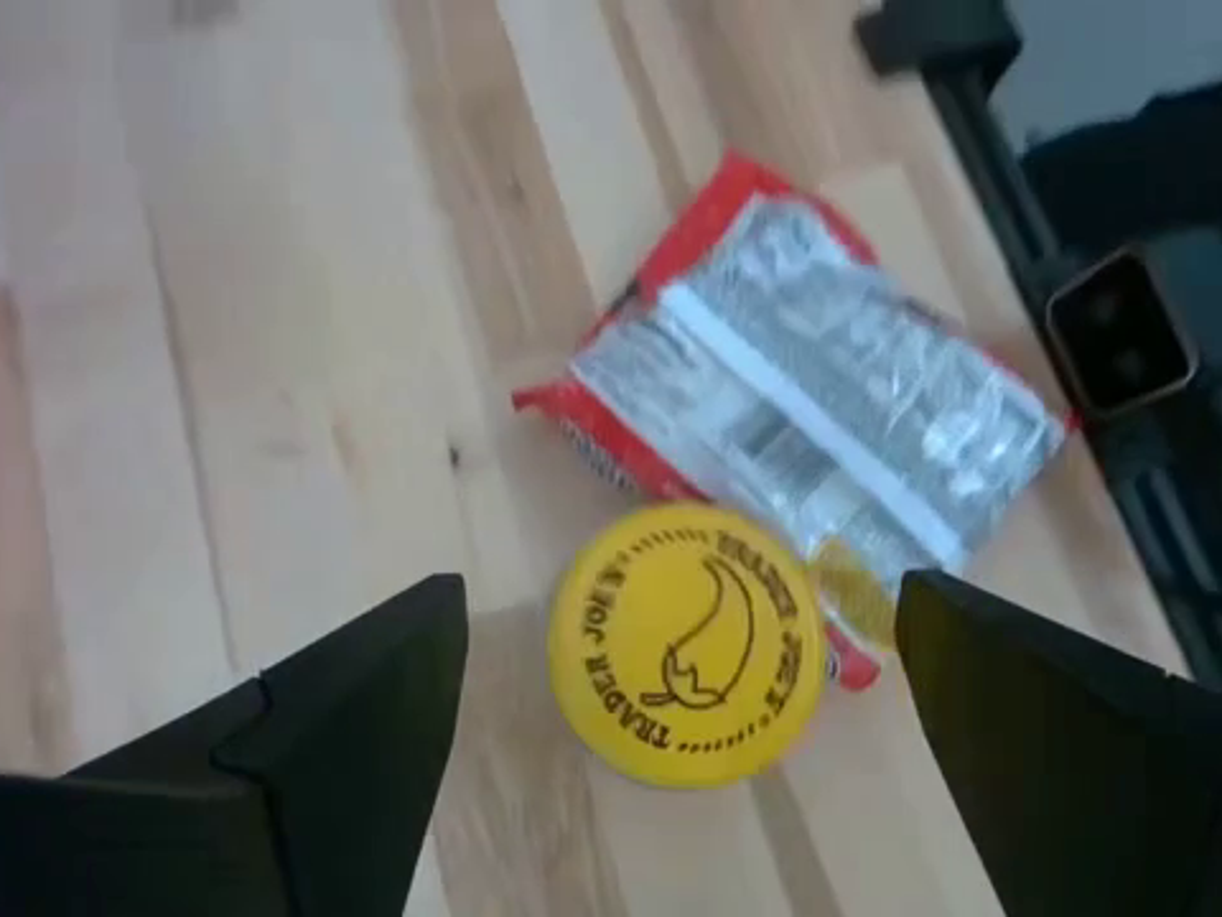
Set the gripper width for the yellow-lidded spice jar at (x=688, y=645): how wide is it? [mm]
I'd estimate 47 millimetres.
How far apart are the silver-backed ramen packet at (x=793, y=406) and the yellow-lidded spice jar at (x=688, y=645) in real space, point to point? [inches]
They're about 4.3 inches apart.
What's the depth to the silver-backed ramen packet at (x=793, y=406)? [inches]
Maybe 9.0 inches.
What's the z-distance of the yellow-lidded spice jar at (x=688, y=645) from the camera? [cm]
Approximately 13.9 centimetres.
